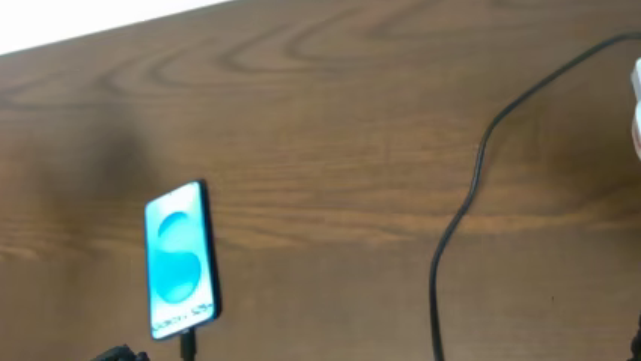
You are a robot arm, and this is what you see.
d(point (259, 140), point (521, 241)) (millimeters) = 291
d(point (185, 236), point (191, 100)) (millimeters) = 184
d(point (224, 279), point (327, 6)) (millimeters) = 336
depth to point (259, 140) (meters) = 0.539
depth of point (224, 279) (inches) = 19.0
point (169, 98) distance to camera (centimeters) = 62.6
